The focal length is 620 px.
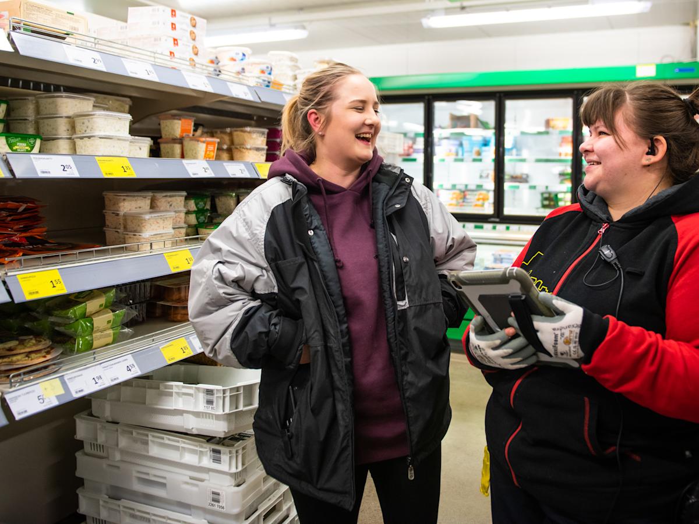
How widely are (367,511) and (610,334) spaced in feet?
6.64

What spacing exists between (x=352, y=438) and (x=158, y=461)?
45.3 inches

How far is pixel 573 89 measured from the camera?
5564 millimetres

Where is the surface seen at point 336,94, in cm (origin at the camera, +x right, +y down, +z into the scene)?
(-3, -47, 175)

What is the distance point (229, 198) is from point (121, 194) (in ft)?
2.15

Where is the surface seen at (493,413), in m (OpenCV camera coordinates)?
(0.36, 0.38, 1.53)

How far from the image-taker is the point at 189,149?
267 centimetres

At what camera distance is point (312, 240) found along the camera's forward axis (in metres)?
1.61

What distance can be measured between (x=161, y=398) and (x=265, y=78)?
1.56 metres

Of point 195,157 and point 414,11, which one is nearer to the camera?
point 195,157

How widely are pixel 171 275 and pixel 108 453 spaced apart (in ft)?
2.79

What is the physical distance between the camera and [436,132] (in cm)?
660

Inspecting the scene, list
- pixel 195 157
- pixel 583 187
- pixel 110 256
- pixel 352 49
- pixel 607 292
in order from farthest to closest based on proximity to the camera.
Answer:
pixel 352 49 → pixel 195 157 → pixel 110 256 → pixel 583 187 → pixel 607 292

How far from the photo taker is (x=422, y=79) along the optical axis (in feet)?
19.8

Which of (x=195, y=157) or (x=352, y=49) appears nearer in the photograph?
(x=195, y=157)

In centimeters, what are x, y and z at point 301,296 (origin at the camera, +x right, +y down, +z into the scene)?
(-12, 9, 155)

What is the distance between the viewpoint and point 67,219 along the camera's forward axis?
9.07ft

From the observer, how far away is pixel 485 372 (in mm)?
1549

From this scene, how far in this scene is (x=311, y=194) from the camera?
5.65 feet

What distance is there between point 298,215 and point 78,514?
1.92 metres

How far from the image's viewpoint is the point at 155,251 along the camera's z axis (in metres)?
2.35

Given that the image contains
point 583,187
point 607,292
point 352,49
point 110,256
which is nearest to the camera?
point 607,292

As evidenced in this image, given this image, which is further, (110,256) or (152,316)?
(152,316)
